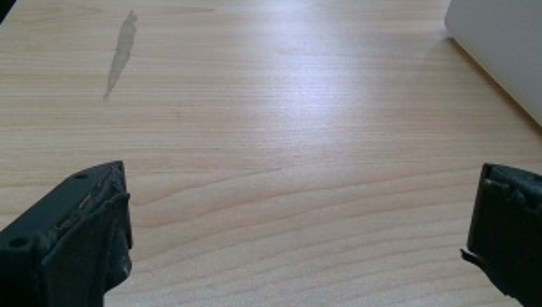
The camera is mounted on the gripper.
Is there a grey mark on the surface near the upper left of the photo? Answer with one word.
Yes
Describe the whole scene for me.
A light wood-grain surface fills most of the view, with a soft patch of reflected light near the top middle and a narrow grey mark at the upper left. Dark gripper fingers reach in from the lower left and lower right. Part of a pale, plain object shows in the upper right corner.
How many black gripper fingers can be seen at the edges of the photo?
There are two black gripper fingers in view.
distance from camera to the point at (58, 251)? (in millimetres) Roughly is fine. Tell me briefly.
Approximately 63 mm.
hey which is further back, the point at (336, 226) or the point at (196, 6)
Tell me briefly.
The point at (196, 6), I'd say.
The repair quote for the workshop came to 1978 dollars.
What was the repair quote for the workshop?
The repair quote was 1978 dollars.
Say the depth of the tabletop @ (275, 74). (in millimetres) Roughly is fine. Tell me briefly.
Roughly 215 mm from the viewpoint.
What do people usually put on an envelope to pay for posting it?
A postage stamp
